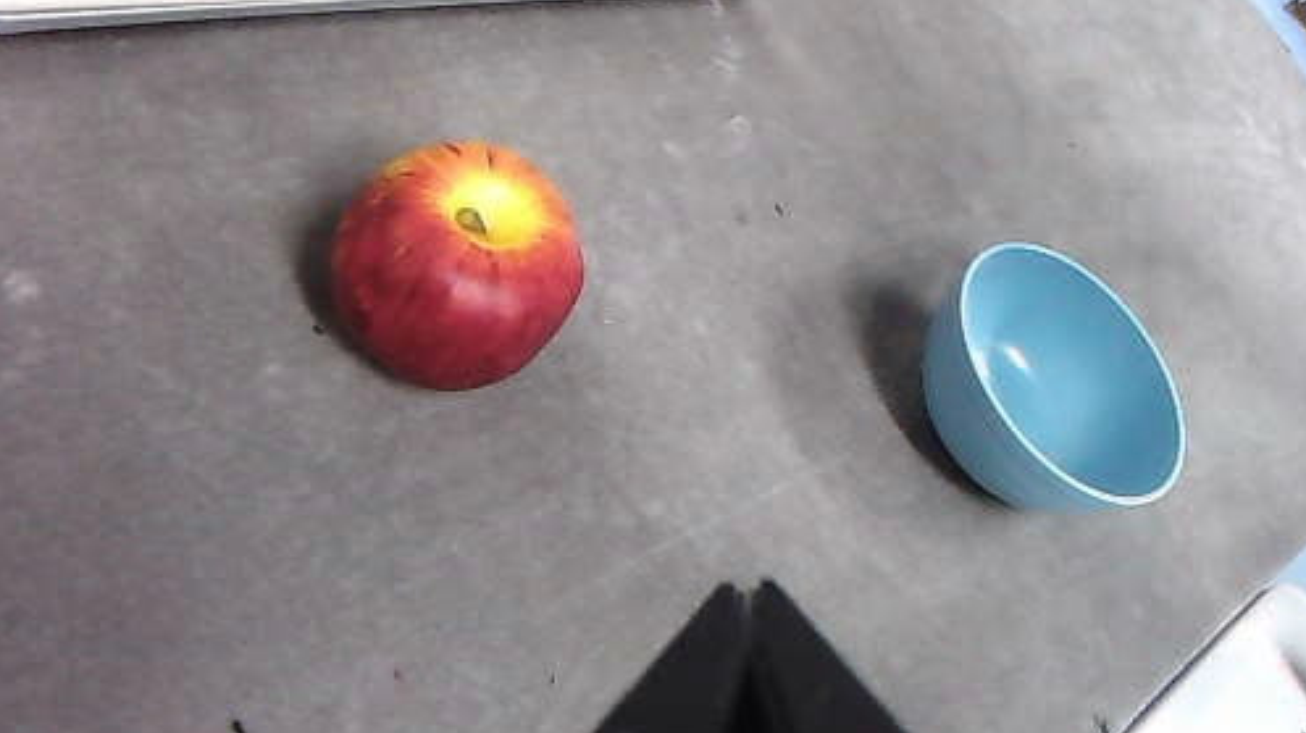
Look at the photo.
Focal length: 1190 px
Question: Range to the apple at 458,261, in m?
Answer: 0.341 m.

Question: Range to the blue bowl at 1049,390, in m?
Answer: 0.544 m.

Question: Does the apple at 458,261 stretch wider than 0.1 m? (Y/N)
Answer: N.

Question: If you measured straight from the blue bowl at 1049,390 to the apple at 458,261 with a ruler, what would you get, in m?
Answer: 0.303 m.

